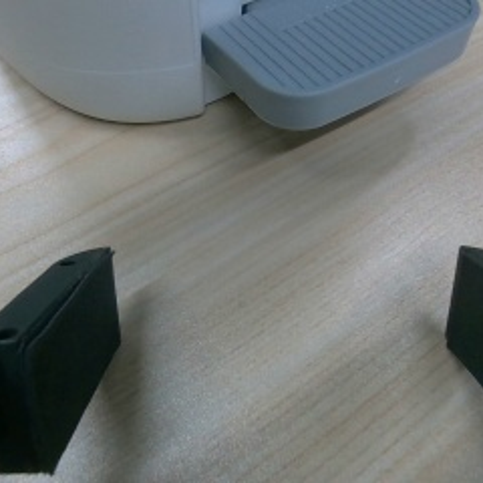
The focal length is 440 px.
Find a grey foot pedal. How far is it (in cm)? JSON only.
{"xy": [337, 55], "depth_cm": 10.8}
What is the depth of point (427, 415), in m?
0.10
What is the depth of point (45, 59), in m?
0.12
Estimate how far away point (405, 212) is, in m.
0.12
